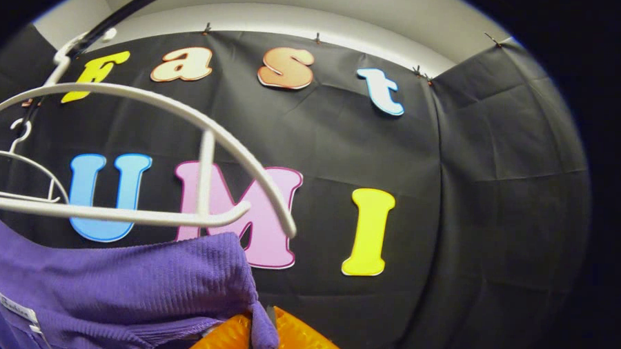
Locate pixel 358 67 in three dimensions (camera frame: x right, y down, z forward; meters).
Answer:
(0.233, -0.533, 0.857)

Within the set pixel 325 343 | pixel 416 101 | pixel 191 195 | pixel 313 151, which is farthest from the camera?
pixel 416 101

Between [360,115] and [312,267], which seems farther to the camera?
[360,115]

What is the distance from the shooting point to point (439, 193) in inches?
31.70

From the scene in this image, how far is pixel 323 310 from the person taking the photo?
55.1cm

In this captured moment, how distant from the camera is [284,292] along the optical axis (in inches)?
20.85

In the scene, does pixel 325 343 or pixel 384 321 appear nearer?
pixel 325 343

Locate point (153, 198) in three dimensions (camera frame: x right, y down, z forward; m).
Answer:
(-0.426, 0.061, 0.490)

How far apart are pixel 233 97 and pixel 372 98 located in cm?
51.3

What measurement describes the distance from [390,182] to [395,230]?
0.18 metres

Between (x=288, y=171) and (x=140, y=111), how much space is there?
54.4 cm

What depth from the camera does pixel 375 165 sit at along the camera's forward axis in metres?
0.73

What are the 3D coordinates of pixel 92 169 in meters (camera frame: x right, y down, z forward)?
(-0.654, -0.057, 0.433)

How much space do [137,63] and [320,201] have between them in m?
0.94

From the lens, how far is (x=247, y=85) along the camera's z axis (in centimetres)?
67.7

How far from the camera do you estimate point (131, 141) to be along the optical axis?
51.0 cm

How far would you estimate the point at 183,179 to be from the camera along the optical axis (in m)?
0.53

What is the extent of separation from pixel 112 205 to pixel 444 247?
1.17 m

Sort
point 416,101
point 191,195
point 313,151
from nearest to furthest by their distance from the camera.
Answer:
point 191,195 < point 313,151 < point 416,101

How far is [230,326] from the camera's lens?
0.289 ft

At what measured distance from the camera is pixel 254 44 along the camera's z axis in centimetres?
74.6

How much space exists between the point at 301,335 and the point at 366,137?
0.73 meters
